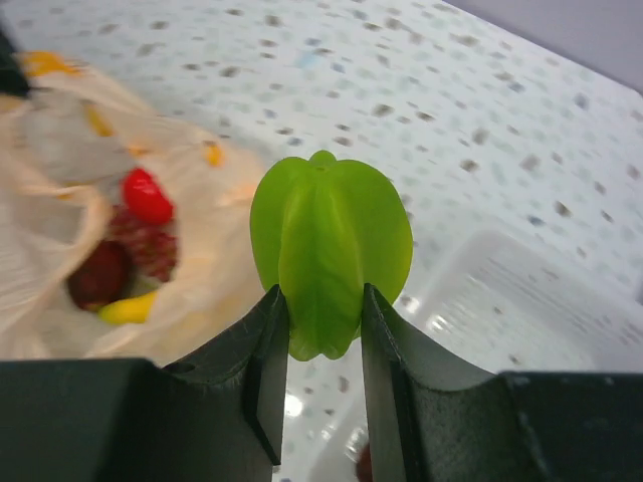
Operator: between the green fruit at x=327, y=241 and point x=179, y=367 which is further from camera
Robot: the green fruit at x=327, y=241
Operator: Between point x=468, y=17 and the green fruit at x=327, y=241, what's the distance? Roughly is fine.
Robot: 59 cm
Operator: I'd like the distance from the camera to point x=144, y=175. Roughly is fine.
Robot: 46 cm
